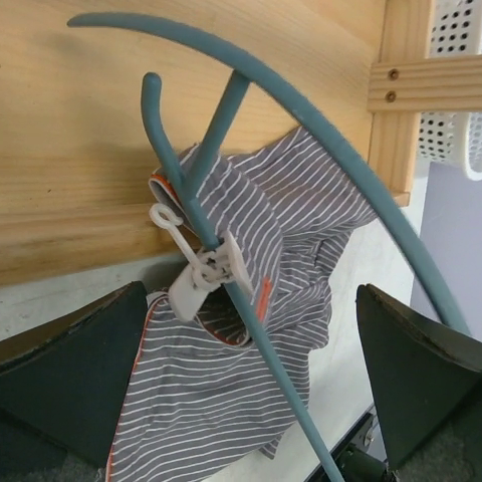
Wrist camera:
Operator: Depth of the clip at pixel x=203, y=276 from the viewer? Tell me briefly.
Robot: Looks like 15.7 cm.
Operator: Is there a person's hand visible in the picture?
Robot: No, there isn't.
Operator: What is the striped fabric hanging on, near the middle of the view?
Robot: The striped fabric is hanging on a blue-grey hanger.
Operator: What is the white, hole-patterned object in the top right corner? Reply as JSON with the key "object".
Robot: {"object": "plastic basket"}
